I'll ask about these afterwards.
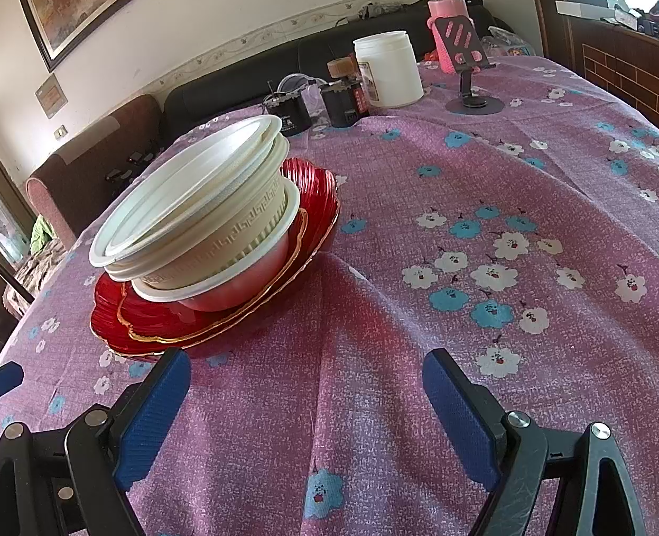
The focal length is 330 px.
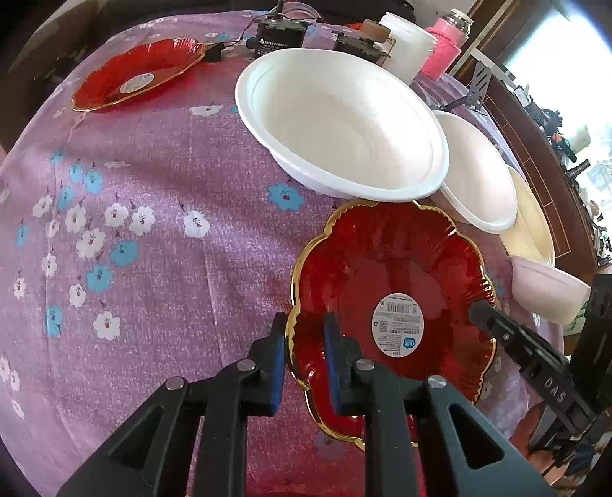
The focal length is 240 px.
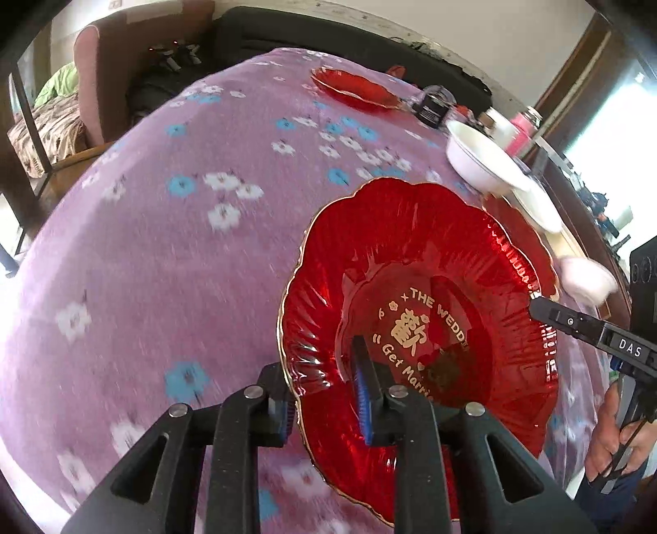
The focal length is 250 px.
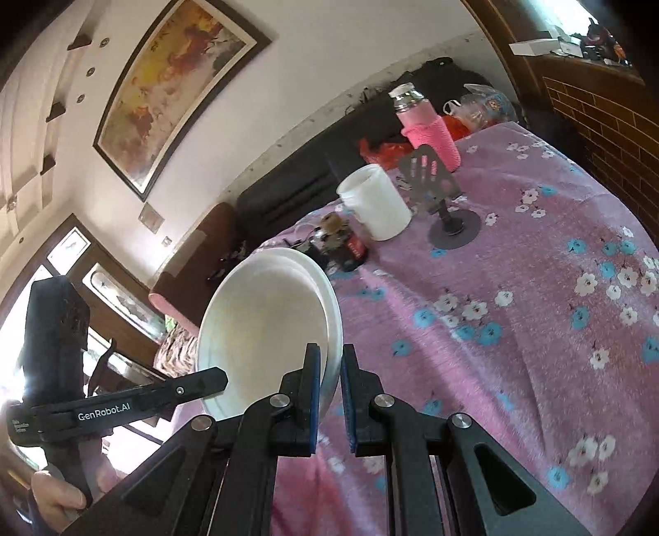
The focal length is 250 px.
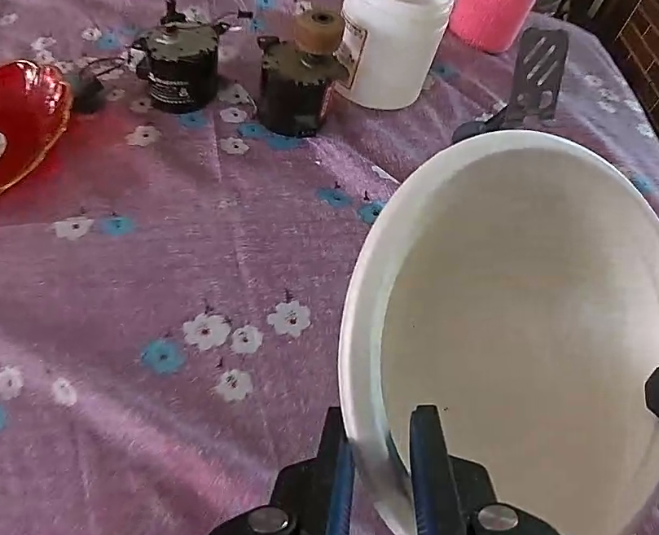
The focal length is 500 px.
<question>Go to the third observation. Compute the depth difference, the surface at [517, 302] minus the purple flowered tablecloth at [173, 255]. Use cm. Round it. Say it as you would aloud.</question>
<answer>Three centimetres.</answer>
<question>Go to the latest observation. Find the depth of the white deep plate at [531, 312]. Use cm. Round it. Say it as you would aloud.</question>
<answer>Sixteen centimetres.</answer>
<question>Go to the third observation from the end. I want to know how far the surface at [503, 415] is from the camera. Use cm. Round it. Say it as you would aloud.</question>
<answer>Twelve centimetres.</answer>
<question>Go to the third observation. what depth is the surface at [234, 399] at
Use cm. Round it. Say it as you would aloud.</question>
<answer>Seven centimetres.</answer>
